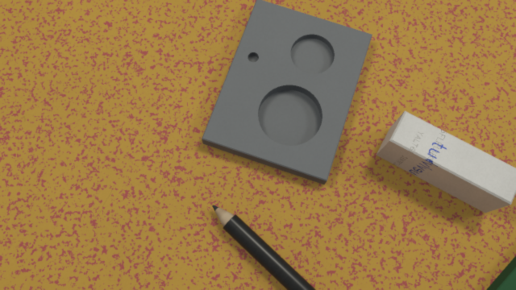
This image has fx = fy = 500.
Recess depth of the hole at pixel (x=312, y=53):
5 millimetres
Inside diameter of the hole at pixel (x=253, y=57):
6 millimetres
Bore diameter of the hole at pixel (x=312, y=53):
23 millimetres
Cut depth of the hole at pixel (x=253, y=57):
4 millimetres
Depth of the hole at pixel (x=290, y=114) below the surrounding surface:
7 millimetres
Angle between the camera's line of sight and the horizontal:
74°
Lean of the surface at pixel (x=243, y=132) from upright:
90°
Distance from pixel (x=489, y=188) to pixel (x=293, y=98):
103 millimetres
